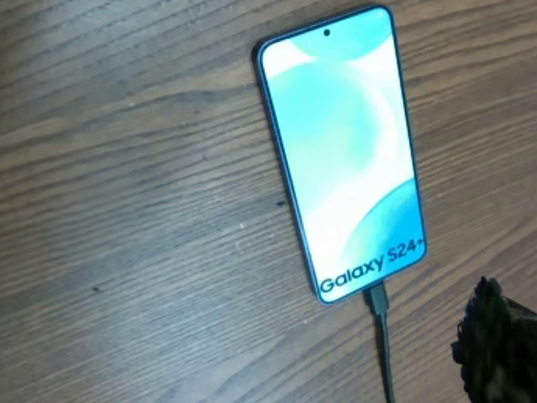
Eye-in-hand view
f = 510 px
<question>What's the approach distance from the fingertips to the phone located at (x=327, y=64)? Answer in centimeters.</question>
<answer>16.9</answer>
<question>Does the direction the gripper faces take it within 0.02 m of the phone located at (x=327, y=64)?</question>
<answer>Nope</answer>
